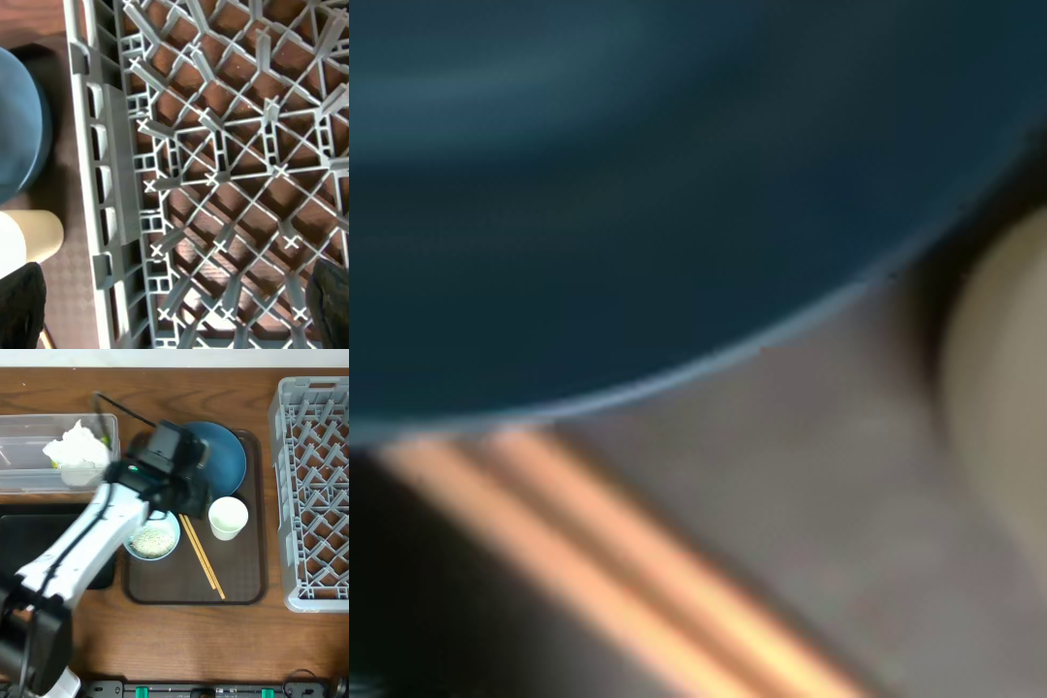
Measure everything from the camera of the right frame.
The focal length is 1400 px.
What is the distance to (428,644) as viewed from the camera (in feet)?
0.697

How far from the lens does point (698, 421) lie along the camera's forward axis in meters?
0.215

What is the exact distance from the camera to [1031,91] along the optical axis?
162 millimetres

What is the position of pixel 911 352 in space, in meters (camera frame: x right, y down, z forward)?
(0.034, 0.001, 0.218)

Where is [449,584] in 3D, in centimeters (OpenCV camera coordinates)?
(-3.5, 3.4, 21.2)

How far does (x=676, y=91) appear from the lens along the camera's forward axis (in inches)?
7.89

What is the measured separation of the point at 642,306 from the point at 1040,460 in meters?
0.053

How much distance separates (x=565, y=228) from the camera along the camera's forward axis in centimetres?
19.2

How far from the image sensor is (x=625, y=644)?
8.49 inches

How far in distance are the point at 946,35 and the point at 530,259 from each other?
6.2cm

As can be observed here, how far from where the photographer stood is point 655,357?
0.538ft

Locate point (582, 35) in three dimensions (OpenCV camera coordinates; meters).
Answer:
(-0.016, -0.046, 0.204)

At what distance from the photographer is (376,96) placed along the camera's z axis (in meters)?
0.202

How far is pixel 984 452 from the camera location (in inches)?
7.51
